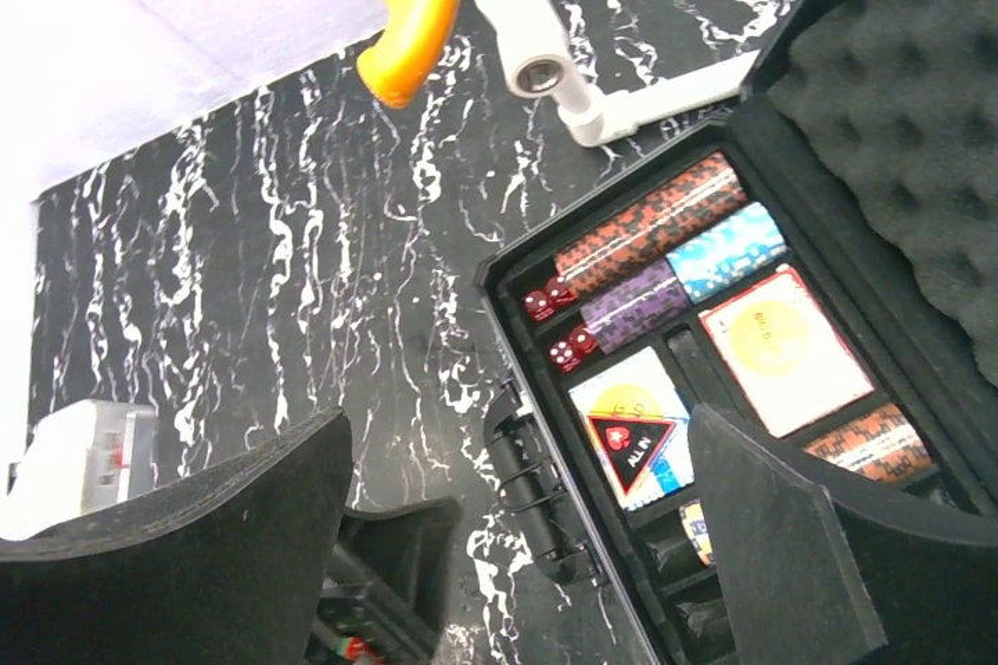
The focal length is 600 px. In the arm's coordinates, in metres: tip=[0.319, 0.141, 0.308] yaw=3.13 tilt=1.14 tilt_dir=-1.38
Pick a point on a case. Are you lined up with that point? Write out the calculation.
Case: pixel (603, 543)
Where the gripper would land if lowered straight down: (695, 452)
Offset right in the image ~ -0.053 m
Offset up in the image ~ -0.057 m
Image right, in the arm's axes = (cos(yaw), sin(yaw)) = (cos(3.13), sin(3.13)) = (-1.000, 0.012)
Image up, in the arm's axes = (-sin(yaw), cos(yaw)) = (-0.012, -1.000)
Move = offset right * image right + offset up * image up = -0.053 * (-1.000, 0.012) + (-0.057) * (-0.012, -1.000) = (0.054, 0.056) m
Target = tip + move = (0.319, 0.141) + (0.054, 0.056) = (0.373, 0.197) m
Distance to move = sqrt(0.054**2 + 0.056**2) = 0.078 m
Lined up (within 0.02 m)? 0.078 >= 0.02, so no
